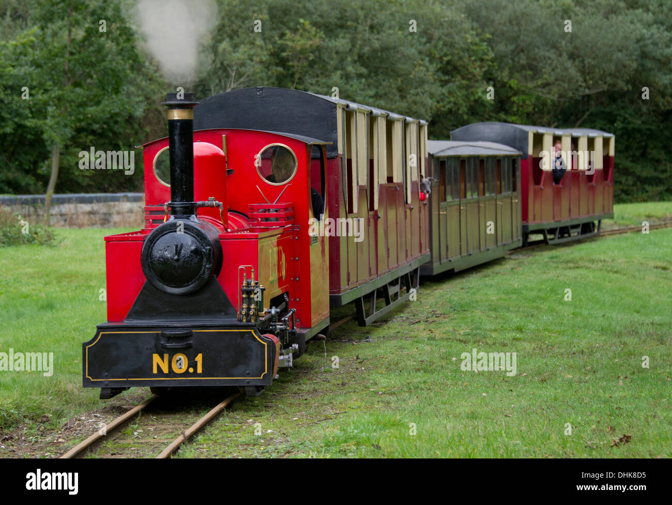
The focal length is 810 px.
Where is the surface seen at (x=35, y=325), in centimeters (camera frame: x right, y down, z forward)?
(-386, 94, 1045)

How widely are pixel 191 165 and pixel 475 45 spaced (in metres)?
32.2

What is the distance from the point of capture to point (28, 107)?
2503 centimetres

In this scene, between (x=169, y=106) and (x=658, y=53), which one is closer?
(x=169, y=106)

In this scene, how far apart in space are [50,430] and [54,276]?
771 centimetres

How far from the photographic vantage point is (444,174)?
15133 millimetres

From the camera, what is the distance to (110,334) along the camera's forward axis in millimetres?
6898

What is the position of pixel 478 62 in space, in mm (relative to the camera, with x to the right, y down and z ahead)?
(6382, -8471, 36312)

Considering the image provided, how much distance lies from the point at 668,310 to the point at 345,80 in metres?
17.4

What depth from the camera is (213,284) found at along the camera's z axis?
698cm

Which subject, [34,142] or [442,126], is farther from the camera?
[442,126]

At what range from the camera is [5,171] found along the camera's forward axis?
27188 mm

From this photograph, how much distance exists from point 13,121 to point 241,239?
854 inches

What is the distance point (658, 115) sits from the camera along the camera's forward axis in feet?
136

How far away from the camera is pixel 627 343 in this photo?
9711 millimetres

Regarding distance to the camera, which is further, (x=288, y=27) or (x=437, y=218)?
(x=288, y=27)

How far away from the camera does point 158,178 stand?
8109 mm

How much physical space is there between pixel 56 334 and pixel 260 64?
18.9 meters

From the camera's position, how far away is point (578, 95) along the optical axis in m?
39.4

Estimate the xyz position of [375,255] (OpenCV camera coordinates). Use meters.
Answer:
(0.53, 0.04, 10.98)

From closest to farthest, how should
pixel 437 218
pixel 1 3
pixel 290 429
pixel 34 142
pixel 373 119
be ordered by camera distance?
pixel 290 429
pixel 373 119
pixel 437 218
pixel 34 142
pixel 1 3

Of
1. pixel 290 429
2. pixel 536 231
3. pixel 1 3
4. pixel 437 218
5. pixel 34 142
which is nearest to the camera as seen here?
pixel 290 429

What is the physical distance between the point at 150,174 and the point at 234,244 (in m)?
1.72
